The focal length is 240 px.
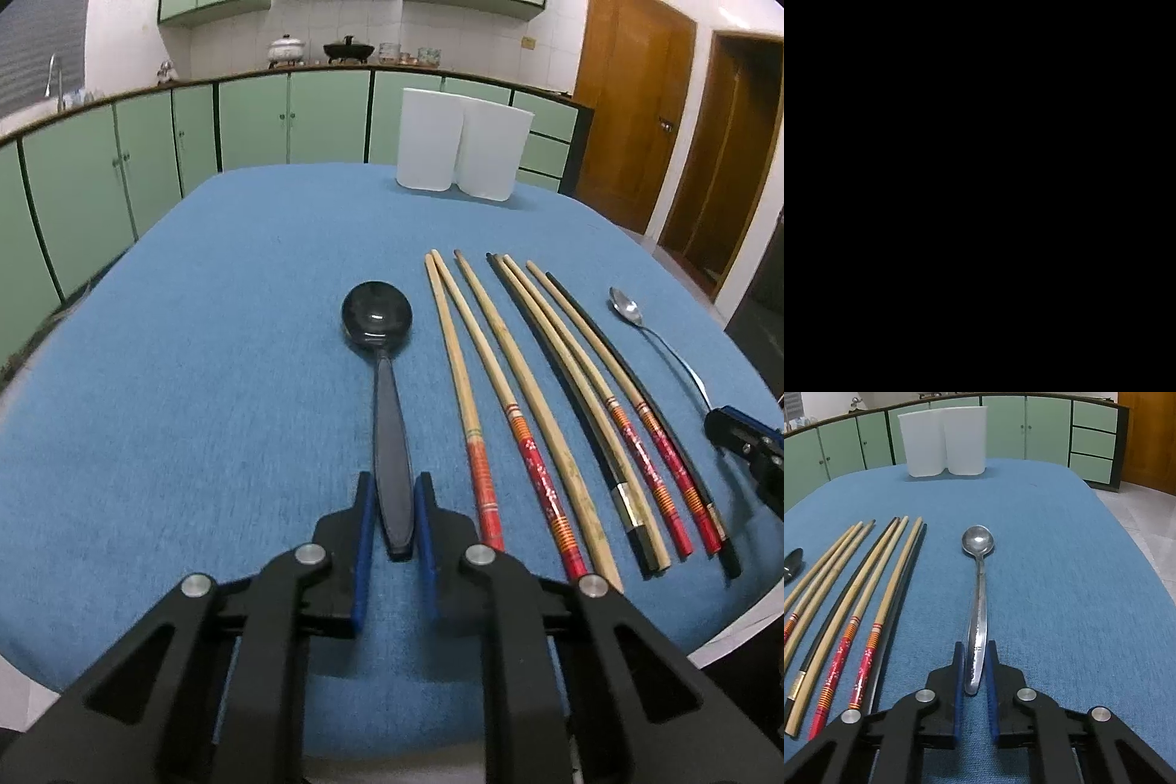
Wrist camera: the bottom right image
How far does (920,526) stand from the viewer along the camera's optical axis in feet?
0.801

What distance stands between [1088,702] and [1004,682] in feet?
0.182

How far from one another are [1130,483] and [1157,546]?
137.4 cm

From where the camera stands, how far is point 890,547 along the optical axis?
0.699ft

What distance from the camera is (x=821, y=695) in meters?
0.105

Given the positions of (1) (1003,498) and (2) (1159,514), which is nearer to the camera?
(1) (1003,498)

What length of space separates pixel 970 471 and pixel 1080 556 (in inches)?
10.84

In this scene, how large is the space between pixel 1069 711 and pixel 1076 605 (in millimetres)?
98

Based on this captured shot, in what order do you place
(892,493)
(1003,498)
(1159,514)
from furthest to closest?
(1159,514) → (892,493) → (1003,498)

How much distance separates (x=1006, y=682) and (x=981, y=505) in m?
0.238

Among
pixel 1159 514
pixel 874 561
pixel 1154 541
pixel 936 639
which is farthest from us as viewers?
pixel 1159 514

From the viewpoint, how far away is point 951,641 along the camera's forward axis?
0.141 metres

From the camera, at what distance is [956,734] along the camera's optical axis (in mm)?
64

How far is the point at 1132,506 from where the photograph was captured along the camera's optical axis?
5.099 feet

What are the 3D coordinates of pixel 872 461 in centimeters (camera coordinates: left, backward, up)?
(97.0, -182.0, 114.1)

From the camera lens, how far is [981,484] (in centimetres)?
34.3

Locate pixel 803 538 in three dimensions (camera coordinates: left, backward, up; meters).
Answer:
(0.242, -0.263, 0.068)

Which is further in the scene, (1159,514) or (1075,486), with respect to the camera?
(1159,514)

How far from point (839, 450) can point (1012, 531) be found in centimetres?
189.2

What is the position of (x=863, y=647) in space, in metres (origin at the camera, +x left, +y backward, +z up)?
(0.073, -0.137, -0.038)

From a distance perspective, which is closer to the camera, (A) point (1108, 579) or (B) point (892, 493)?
(A) point (1108, 579)

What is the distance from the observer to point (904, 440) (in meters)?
0.354

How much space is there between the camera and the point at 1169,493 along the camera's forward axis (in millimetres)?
1962
